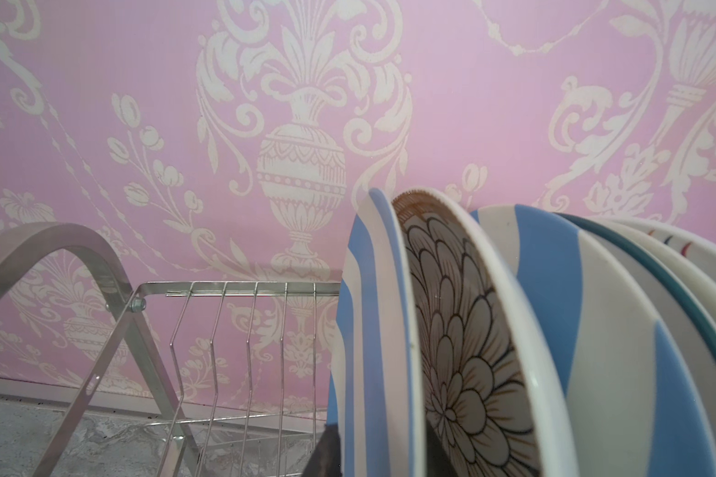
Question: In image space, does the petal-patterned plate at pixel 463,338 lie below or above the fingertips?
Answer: above

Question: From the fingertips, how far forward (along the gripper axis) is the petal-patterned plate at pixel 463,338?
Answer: around 35 mm

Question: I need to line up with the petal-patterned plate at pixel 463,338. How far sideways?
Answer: right: 36 mm

